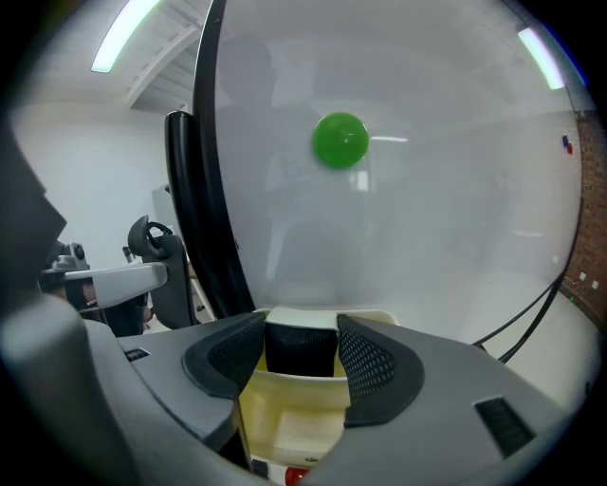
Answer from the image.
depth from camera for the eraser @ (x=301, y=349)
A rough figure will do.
3 inches
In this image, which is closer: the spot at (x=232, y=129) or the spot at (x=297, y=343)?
the spot at (x=232, y=129)
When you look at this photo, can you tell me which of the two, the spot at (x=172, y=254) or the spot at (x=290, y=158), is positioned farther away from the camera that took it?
the spot at (x=172, y=254)
